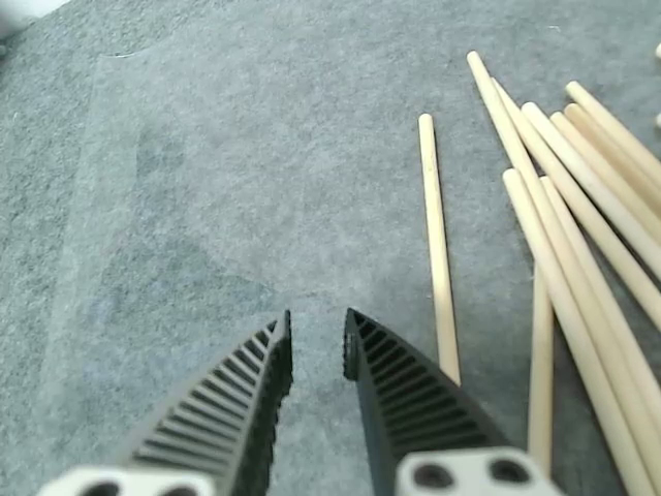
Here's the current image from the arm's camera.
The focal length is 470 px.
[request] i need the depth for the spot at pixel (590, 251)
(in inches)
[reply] roughly 5.8 in
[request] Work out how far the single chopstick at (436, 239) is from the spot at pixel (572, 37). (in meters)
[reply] roughly 0.098 m
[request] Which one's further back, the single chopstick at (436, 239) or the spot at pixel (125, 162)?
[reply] the spot at pixel (125, 162)
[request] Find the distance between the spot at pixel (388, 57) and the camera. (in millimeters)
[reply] roughly 215 mm
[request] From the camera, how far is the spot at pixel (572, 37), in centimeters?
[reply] roughly 18.2 cm
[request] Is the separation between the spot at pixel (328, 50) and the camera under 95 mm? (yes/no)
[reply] no
